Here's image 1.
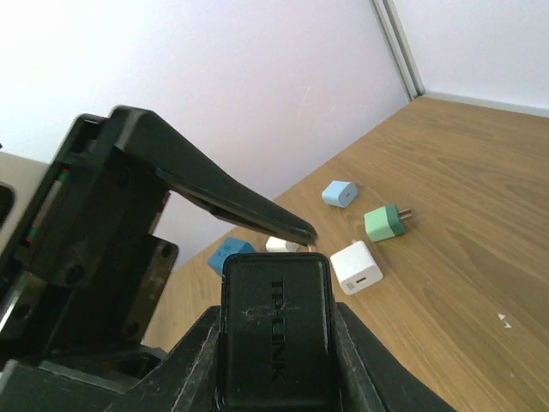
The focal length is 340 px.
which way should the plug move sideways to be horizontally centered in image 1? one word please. Left
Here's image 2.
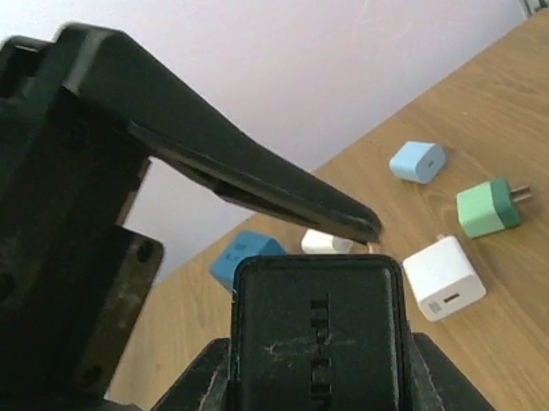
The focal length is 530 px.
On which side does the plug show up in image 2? Right
